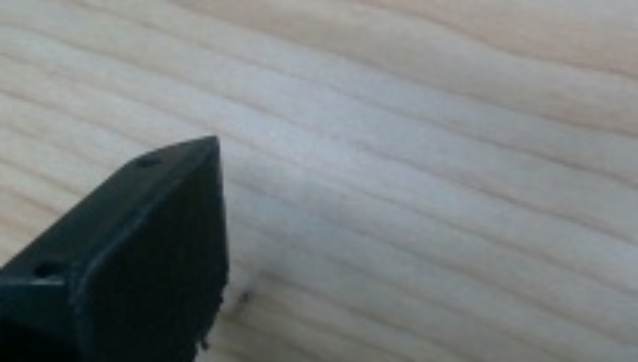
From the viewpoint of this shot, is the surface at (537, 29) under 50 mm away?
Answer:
no
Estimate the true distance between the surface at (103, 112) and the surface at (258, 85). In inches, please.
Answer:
It's about 1.1 in.
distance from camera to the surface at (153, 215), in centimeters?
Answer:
Somewhere near 7.7 cm.
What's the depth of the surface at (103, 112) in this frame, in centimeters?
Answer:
12.9 cm, roughly.
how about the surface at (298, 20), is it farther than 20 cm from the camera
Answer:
no
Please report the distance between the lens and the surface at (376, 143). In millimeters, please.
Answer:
Approximately 116 mm.
